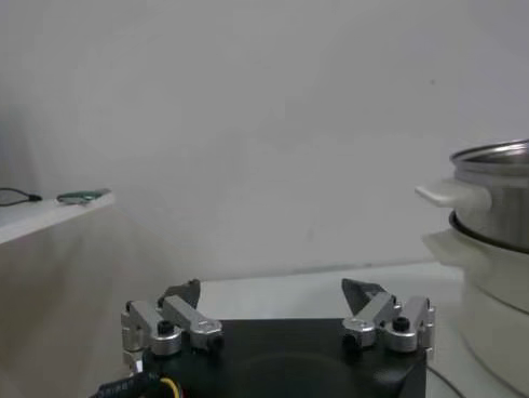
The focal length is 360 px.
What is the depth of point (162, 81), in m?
0.67
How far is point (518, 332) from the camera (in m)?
0.31
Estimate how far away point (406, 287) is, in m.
0.58
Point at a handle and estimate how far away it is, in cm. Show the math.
Position in the image: (450, 193)
Edges: (416, 188), (491, 200)
Size in pixels = √((491 − 416)² + (200 − 188)²) = 76 px
Actual size ≈ 7.1 cm
Depth = focal length × actual size ÷ size in pixels = 360 × 7.1 ÷ 76 = 33.6 cm
